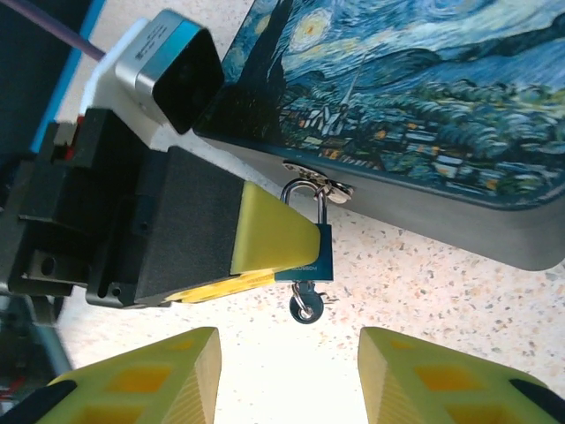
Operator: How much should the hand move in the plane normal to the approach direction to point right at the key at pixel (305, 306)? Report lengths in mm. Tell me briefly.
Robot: Go 7 mm to the right and 24 mm down.
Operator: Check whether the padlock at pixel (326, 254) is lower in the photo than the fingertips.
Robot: No.
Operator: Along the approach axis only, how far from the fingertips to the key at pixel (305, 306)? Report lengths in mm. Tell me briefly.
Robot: Looks like 42 mm.
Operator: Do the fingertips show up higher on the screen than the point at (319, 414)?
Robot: Yes.
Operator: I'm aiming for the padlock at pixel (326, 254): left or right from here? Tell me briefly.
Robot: For the padlock at pixel (326, 254), it's right.
